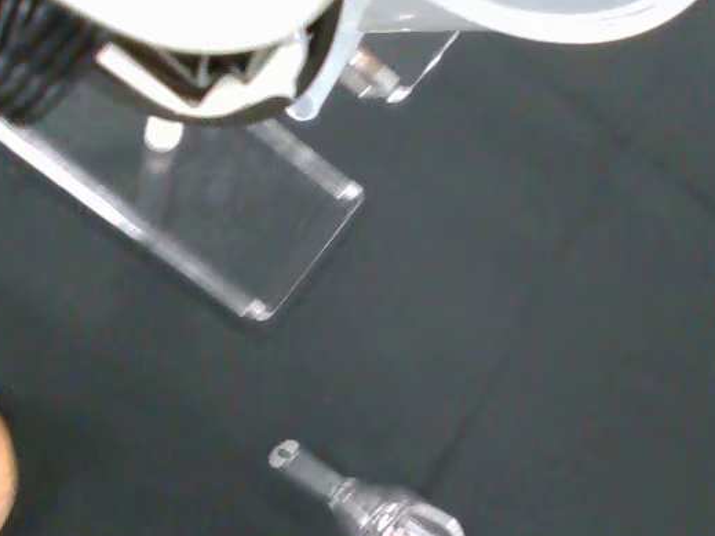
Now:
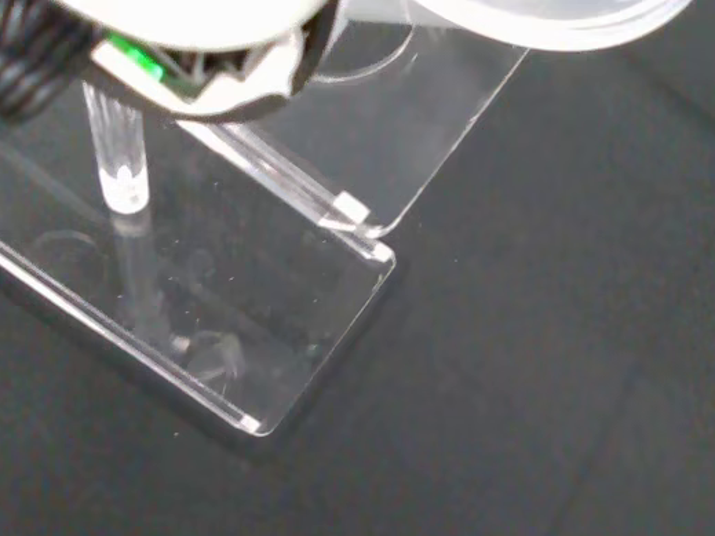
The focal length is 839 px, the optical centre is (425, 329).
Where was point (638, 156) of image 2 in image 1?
[540, 133]
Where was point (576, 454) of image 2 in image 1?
[498, 346]
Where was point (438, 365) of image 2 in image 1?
[395, 278]
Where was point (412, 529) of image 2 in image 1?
[378, 394]
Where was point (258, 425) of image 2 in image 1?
[259, 313]
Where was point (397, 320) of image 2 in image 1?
[363, 243]
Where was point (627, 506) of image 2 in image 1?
[536, 385]
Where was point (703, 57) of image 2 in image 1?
[587, 63]
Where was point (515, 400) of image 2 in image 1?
[453, 305]
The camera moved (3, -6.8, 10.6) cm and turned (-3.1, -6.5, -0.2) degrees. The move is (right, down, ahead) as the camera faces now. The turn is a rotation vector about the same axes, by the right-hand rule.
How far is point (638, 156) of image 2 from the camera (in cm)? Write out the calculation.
Match in image 1: (540, 133)
Lens distortion: small
Corrected for the turn = (540, 133) rotated by (3.1, 6.5, 0.2) degrees = (642, 80)
Disparity in y = 80 - 156 = -76 px
Pixels from centre = 80 - 329 = -249 px
Depth = (focal length * move down - pixels from centre * move ahead) / disparity = (839 * (-6.8) - (-249) * 10.6) / (-76) = (-5705.2 - (-2639.4)) / (-76) = -3065.8 / (-76) = 40.3 cm
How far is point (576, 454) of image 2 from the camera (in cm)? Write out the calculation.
Match in image 1: (498, 346)
Lens distortion: small
Corrected for the turn = (498, 346) rotated by (3.1, 6.5, 0.2) degrees = (595, 301)
Disparity in y = 301 - 454 = -153 px
Pixels from centre = 301 - 329 = -28 px
Depth = (focal length * move down - pixels from centre * move ahead) / disparity = (839 * (-6.8) - (-28) * 10.6) / (-153) = (-5705.2 - (-296.8)) / (-153) = -5408.4 / (-153) = 35.3 cm
